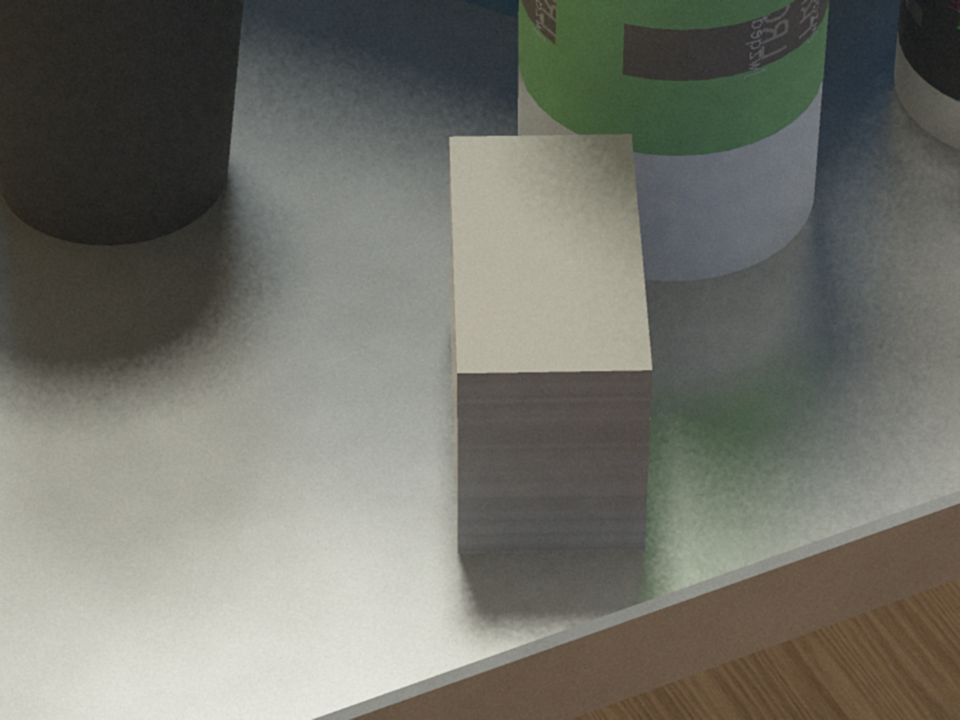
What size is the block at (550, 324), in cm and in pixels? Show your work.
Real span ≈ 10.0 cm
Edge pixels: (547, 135), (554, 551)
Apparent span = √((554 − 547)² + (551 − 135)²) = 416 px
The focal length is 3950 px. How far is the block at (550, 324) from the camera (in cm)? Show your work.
Distance from the camera = focal length × real span ÷ apparent span = 3950 × 10.0 ÷ 416 = 95.0 cm
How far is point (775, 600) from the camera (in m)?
0.918
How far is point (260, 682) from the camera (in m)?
0.881
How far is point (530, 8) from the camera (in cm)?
95.7
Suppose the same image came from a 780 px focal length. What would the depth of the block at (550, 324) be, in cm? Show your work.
Distance from the camera = focal length × real span ÷ apparent span = 780 × 10.0 ÷ 416 = 18.8 cm
